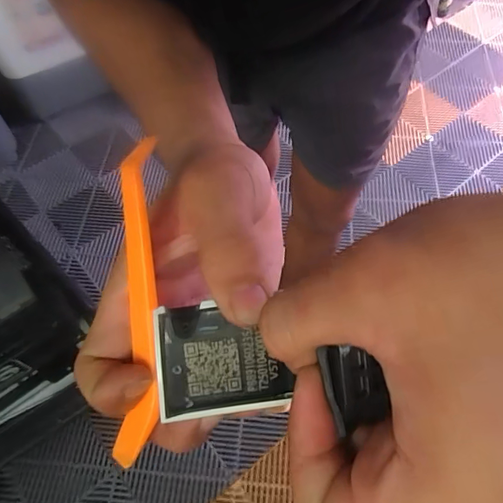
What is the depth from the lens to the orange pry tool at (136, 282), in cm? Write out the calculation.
Edge pixels: (142, 138), (136, 460)
Real size across the line of sight ≈ 13.0 cm
Apparent size = √((142 - 136)² + (460 - 138)²) = 322 px
Focal length ≈ 430 px
Depth = focal length · real size / apparent size = 430 · 13.0 / 322 = 17.4 cm
